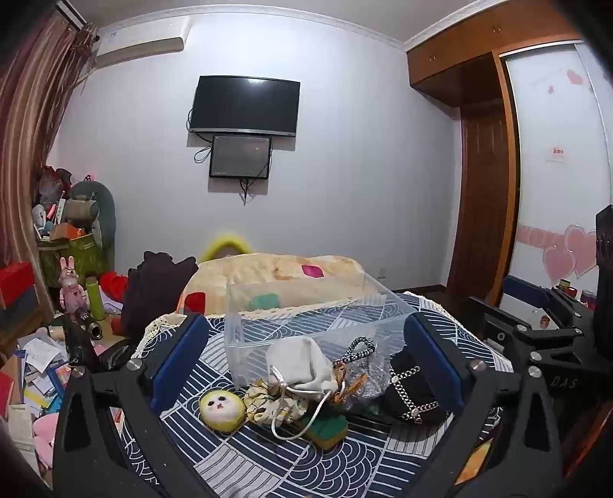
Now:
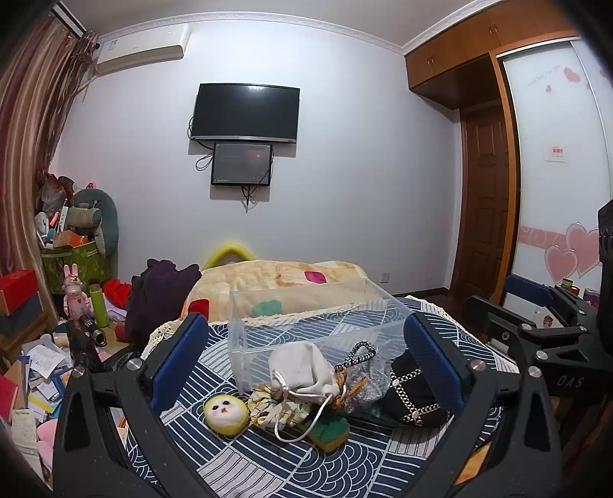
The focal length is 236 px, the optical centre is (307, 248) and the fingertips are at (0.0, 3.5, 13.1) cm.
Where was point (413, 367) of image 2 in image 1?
[412, 364]
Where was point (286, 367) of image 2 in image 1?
[284, 363]
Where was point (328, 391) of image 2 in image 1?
[326, 387]
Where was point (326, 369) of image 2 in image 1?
[324, 365]
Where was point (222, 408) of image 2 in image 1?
[218, 404]
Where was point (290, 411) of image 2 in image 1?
[287, 408]
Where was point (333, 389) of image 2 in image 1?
[332, 386]
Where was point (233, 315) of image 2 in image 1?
[230, 308]
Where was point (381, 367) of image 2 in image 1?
[381, 364]
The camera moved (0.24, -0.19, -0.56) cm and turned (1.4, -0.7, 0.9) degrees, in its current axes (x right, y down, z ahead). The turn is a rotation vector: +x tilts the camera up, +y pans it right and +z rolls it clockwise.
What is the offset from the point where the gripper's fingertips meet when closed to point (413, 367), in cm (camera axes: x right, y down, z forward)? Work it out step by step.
Same point in image 1: (412, 364)
Lens distortion: too large to triangulate
Depth ≈ 22.3 cm
Right of the camera ≈ 12.0 cm
Down from the camera ≈ 13.5 cm
From the fingertips = (right, down, depth) - fingertips = (12.0, 13.5, 22.3) - (0.0, 3.5, 13.1) = (12.0, 10.0, 9.2) cm
Is that point where the fingertips would close? no
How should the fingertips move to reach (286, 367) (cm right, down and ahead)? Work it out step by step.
Same point in image 1: (284, 363)
Lens distortion: small
Without the rotation = (284, 363) rotated by (-1.4, 0.7, -0.9) degrees = (289, 370)
Shift in x = 289 - 286 = 3 px, too small to triangulate
Depth ≈ 21.1 cm
Right of the camera ≈ -2.1 cm
Down from the camera ≈ 11.7 cm
From the fingertips = (right, down, depth) - fingertips = (-2.1, 11.7, 21.1) - (0.0, 3.5, 13.1) = (-2.1, 8.2, 8.0) cm
Is that point where the fingertips would close? no
